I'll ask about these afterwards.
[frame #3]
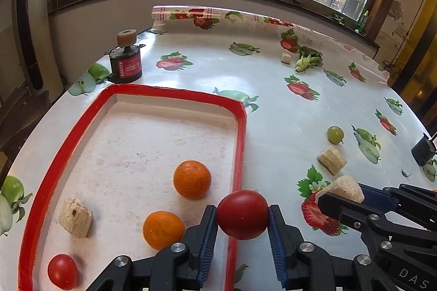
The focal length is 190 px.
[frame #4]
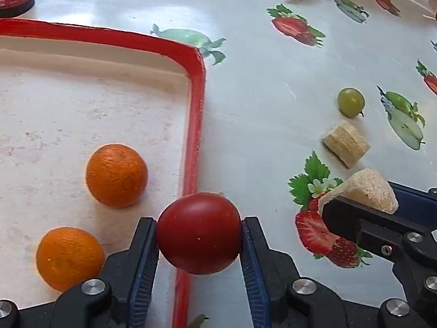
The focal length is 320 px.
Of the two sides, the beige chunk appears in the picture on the right.
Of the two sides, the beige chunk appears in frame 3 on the right.
